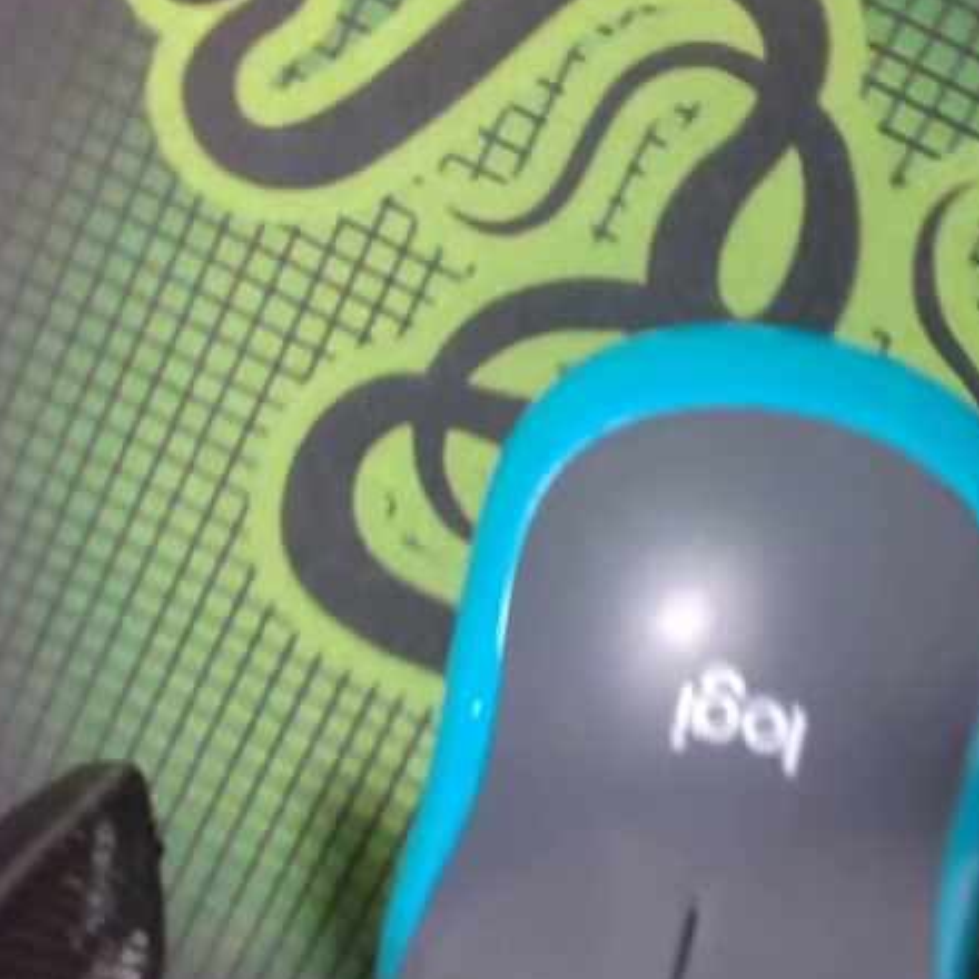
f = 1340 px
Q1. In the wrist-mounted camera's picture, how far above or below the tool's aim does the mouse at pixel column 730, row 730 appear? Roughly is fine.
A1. up: 11 millimetres

